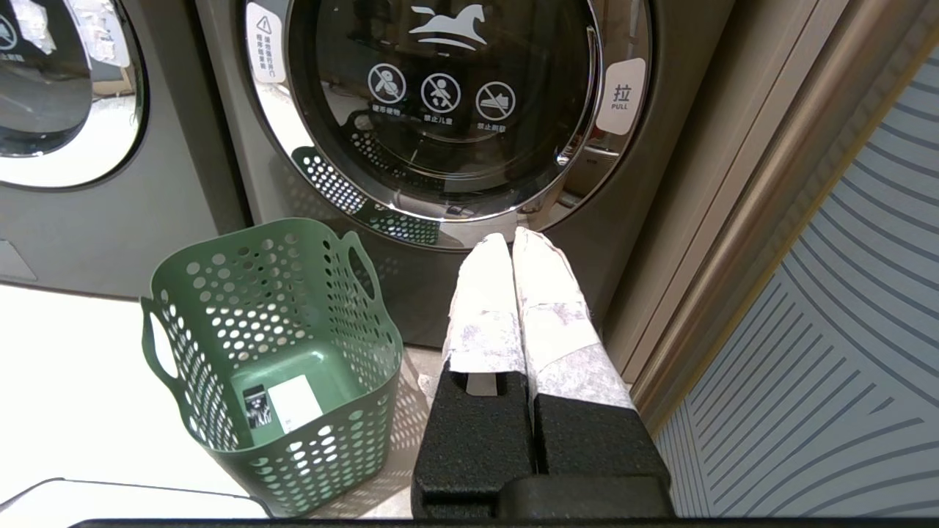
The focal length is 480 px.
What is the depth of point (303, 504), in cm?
69.4
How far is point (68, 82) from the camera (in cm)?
71.6
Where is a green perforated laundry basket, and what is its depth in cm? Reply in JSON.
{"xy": [275, 352], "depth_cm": 95.3}
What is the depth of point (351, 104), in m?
0.67
